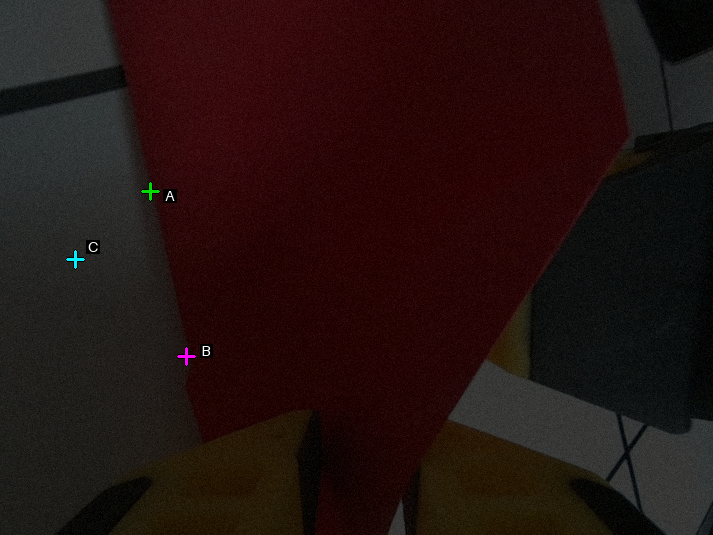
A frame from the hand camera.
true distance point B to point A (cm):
3
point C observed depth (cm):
8
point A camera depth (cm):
9
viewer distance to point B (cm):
9
